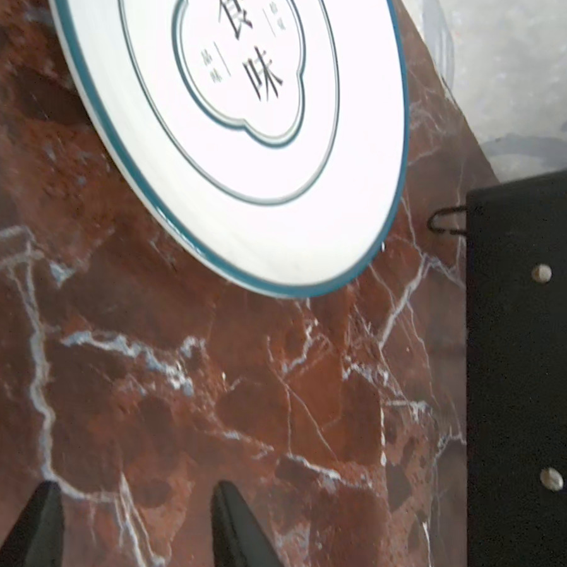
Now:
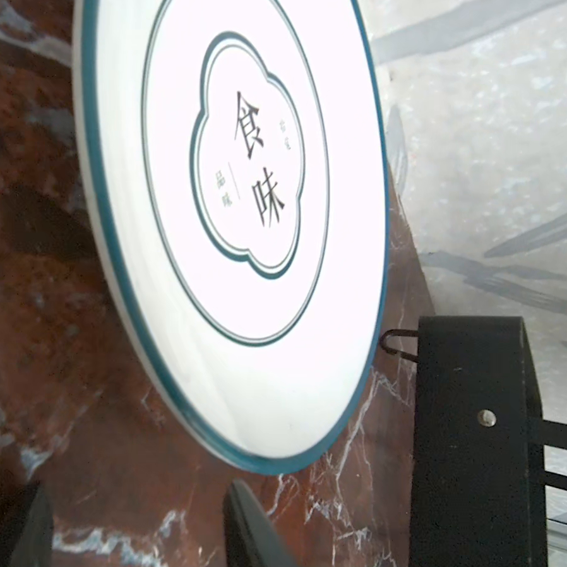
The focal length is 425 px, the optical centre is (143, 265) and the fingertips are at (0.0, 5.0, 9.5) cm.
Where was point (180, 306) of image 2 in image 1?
[178, 166]
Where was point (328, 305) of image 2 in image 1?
[344, 173]
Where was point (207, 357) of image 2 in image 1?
[212, 209]
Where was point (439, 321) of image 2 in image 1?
[489, 191]
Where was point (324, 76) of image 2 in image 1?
out of view
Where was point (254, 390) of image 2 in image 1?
[265, 237]
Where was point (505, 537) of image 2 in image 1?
[564, 384]
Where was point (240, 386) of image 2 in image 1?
[249, 234]
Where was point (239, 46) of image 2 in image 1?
out of view
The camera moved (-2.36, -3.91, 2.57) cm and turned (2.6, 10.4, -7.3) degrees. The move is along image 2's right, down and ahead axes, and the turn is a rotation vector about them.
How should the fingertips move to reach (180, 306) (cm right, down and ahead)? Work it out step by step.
Match in image 1: (178, 166)
Lens distortion: small, but non-square pixels can throw off triangulation
Depth ~ 12.8 cm
Right of the camera = (x - centre x) * depth / focal length = (180 - 143) * 12.8 / 425 = 1.1 cm
Down from the camera = (y - centre y) * depth / focal length = (306 - 265) * 12.8 / 425 = 1.2 cm
From the fingertips = (right, down, depth) - fingertips = (1.1, 1.2, 12.8) - (0.0, 5.0, 9.5) = (1.1, -3.8, 3.3) cm
Is that point where the fingertips would close? no
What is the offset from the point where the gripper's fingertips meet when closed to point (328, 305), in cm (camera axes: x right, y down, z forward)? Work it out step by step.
Match in image 1: (344, 173)
Lens distortion: small, but non-square pixels can throw off triangulation
Depth ~ 20.1 cm
Right of the camera = (x - centre x) * depth / focal length = (328 - 143) * 20.1 / 425 = 8.7 cm
Down from the camera = (y - centre y) * depth / focal length = (305 - 265) * 20.1 / 425 = 1.9 cm
From the fingertips = (right, down, depth) - fingertips = (8.7, 1.9, 20.1) - (0.0, 5.0, 9.5) = (8.7, -3.1, 10.6) cm
Is that point where the fingertips would close? no
